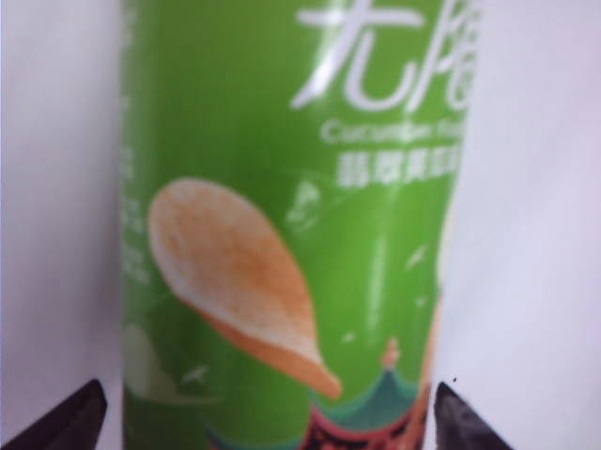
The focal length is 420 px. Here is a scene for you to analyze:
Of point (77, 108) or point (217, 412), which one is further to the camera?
point (77, 108)

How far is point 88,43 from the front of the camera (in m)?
0.106

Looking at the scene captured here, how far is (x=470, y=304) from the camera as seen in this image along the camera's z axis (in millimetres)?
147

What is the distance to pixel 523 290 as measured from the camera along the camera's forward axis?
0.152 meters

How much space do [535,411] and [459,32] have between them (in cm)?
14.0

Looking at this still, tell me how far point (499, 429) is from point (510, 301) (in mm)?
51

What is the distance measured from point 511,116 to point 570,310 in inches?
3.03

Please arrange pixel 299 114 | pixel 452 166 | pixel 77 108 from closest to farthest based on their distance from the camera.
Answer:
pixel 299 114, pixel 77 108, pixel 452 166

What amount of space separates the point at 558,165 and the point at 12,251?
0.168 metres

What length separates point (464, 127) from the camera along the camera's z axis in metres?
0.133

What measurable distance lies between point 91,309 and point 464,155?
12.0 centimetres

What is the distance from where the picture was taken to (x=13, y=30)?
102 mm

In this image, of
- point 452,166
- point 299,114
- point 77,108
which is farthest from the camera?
point 452,166

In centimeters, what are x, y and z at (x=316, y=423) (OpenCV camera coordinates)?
(0.1, 2.8, 6.1)

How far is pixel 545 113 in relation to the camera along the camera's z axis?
0.142 m

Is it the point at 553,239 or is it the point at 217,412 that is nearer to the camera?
the point at 217,412

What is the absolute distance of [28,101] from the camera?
10.5 centimetres

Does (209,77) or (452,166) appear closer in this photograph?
(209,77)

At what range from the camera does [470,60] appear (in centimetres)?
12.9

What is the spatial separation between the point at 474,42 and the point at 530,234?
0.221 ft

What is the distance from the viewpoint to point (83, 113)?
0.355 feet

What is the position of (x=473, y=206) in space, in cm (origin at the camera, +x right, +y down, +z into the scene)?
(5.5, -0.6, 14.1)

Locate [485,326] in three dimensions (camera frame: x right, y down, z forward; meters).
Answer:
(0.063, 0.036, 0.151)
